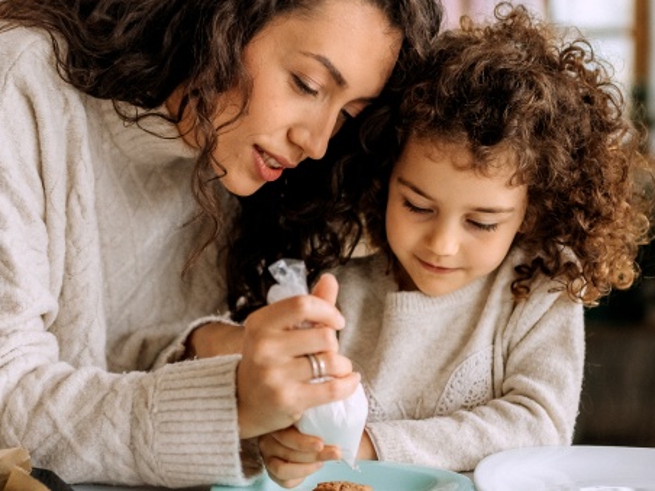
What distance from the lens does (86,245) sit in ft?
5.06

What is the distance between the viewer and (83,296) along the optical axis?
155 cm

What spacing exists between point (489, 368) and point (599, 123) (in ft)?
0.98

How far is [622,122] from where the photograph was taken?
70.2 inches

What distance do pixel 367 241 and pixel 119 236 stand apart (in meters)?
0.30

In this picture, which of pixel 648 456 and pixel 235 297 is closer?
pixel 648 456

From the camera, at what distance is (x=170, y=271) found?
5.68 ft

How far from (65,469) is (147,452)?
3.0 inches

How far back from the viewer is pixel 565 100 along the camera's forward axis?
1.71 m

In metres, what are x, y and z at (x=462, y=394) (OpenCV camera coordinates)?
(0.14, 0.16, 1.69)

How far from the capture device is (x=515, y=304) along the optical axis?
1.73 m

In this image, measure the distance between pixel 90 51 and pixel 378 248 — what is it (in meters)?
0.43

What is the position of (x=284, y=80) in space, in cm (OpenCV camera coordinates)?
(-4, -16, 154)

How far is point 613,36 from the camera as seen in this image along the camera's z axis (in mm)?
6042

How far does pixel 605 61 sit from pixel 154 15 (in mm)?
601

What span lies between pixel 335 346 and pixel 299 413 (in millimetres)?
62

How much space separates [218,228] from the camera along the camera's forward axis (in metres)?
1.73

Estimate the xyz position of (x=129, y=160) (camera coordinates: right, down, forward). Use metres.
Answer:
(-0.21, -0.09, 1.63)

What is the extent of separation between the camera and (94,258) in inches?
61.4
